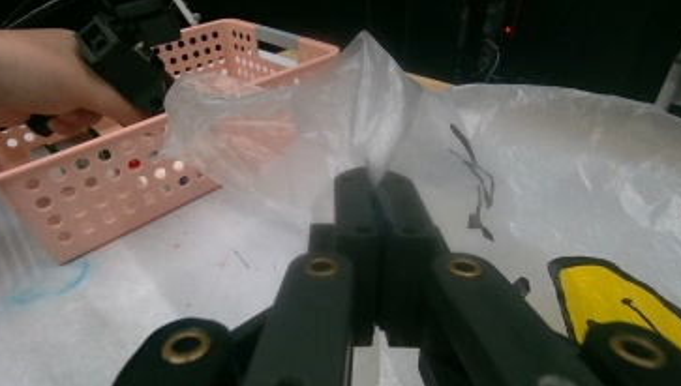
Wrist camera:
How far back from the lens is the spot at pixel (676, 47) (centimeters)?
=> 130
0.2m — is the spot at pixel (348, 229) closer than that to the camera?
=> yes
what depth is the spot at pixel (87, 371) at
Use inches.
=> 9
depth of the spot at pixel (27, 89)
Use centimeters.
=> 29
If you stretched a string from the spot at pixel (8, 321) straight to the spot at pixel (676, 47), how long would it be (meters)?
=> 1.74
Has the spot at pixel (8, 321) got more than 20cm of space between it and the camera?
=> yes
